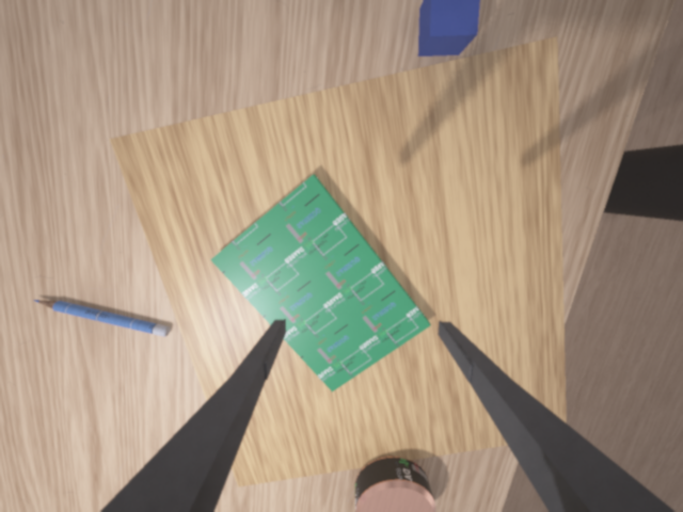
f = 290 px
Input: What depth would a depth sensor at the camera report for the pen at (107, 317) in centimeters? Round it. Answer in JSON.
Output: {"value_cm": 28}
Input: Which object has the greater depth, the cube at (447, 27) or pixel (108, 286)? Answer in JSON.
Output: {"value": "pixel (108, 286)"}
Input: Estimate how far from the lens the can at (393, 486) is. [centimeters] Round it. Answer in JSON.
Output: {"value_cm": 29}
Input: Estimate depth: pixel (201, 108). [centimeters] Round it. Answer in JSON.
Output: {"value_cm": 24}
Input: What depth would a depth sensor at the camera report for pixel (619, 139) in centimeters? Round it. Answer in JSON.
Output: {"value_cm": 25}
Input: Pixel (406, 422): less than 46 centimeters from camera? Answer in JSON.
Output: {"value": true}
